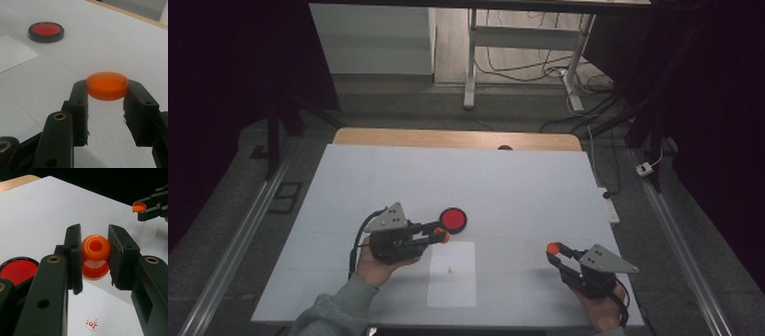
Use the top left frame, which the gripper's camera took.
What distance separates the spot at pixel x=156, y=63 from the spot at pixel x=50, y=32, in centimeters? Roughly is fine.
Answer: Around 21 centimeters.
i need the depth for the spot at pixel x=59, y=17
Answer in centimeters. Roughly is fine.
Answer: Estimated at 38 centimeters.
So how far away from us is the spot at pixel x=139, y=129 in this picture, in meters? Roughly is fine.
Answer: It's 0.07 meters away.
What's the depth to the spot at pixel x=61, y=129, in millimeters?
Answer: Depth: 61 millimeters.
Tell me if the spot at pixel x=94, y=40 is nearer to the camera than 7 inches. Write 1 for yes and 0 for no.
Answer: 0
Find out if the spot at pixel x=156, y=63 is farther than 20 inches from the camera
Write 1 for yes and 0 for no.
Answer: 0
